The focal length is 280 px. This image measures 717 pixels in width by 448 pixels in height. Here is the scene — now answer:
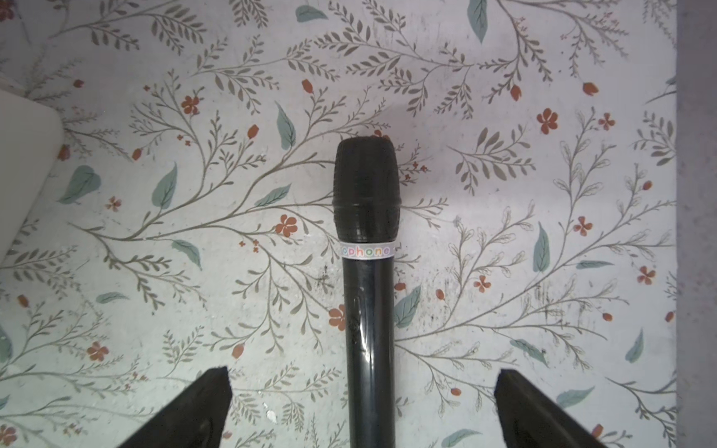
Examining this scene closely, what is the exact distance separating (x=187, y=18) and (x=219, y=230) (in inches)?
5.66

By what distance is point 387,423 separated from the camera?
186 mm

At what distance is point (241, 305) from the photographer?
0.684 feet

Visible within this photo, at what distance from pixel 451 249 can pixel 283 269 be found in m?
0.127

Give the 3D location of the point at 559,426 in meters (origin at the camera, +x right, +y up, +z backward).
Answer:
(0.050, -0.047, -0.067)

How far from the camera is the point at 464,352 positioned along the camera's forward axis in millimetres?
212

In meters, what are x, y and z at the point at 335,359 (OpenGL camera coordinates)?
(-0.017, -0.096, -0.211)

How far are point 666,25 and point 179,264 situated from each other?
40.1 cm

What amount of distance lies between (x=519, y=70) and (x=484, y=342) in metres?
0.193

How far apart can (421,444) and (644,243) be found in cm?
22.5

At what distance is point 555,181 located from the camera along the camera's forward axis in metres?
0.210

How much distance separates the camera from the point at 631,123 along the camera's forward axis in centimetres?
21.0

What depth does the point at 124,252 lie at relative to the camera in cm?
20.6

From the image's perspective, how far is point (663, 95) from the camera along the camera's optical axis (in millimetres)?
210

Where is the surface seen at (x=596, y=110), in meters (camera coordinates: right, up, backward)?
(0.181, 0.080, -0.209)

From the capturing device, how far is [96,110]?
20.4cm

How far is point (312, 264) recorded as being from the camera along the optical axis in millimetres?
209

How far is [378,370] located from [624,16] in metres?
0.303
